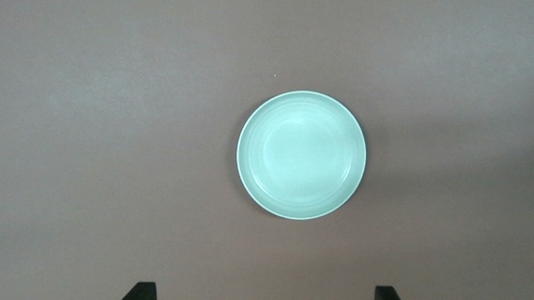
Q1. Am I right that the pale green plate located at [301, 149] is wider than 300 mm? Yes or no?
A1. no

Q2. what depth is the pale green plate located at [301, 149] at
[mm] Use a full sentence.
A2. In camera coordinates, the pale green plate located at [301, 149] has a depth of 536 mm.

